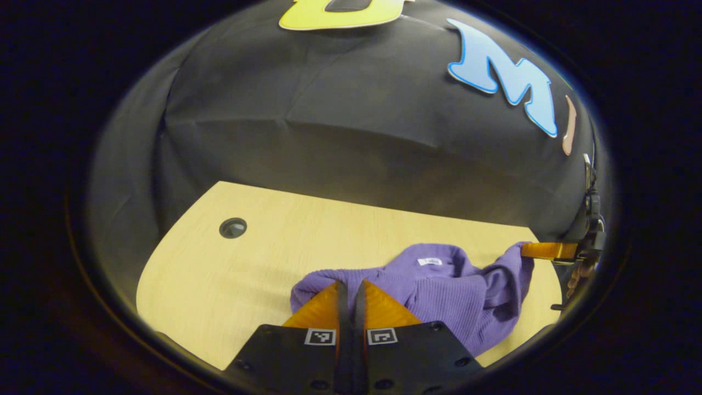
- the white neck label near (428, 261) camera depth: 28.7cm
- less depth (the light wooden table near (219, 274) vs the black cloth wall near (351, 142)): The light wooden table
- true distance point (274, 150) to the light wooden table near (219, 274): 34.0cm
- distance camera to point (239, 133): 37.4cm
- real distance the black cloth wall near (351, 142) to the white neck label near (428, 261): 31.7cm
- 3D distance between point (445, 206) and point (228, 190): 60.5cm
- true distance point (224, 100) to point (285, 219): 42.7cm
